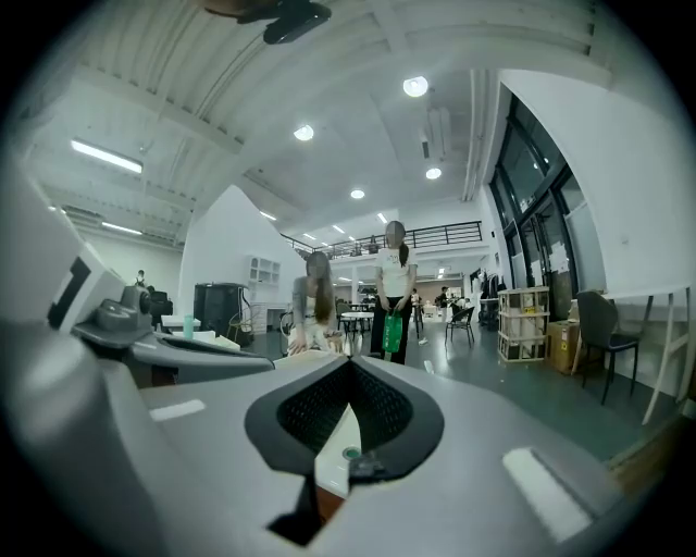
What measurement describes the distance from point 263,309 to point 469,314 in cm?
417.5

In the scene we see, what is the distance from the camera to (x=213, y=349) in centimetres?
11.3

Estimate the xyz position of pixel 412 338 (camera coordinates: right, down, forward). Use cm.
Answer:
(127.8, 133.9, 318.5)

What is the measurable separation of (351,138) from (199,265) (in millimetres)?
4858

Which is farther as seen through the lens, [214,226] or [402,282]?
[214,226]

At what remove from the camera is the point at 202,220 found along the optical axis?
244.8 cm

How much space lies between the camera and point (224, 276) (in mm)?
2914

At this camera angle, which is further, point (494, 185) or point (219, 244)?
point (494, 185)

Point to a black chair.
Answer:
[606,332]

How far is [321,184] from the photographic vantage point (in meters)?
5.579

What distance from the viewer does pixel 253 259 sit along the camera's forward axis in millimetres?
3696

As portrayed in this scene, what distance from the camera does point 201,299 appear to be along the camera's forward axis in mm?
2134

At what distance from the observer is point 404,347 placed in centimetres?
141.8

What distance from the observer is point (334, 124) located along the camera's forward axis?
341.8cm

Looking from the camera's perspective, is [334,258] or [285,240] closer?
[285,240]

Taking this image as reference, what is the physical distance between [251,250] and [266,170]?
326.5cm

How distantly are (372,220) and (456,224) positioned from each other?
3.270 meters

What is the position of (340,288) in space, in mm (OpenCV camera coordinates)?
(-452, 585, 6859)
